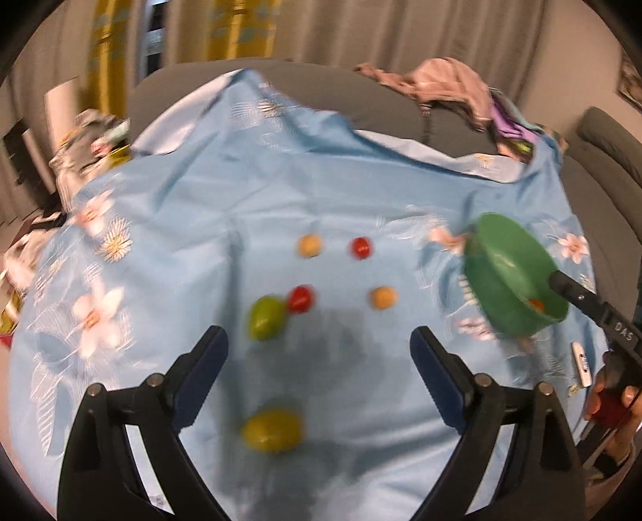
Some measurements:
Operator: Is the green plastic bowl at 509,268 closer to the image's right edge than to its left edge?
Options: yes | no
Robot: yes
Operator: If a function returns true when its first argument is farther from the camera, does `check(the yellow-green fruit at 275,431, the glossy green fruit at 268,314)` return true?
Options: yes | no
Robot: no
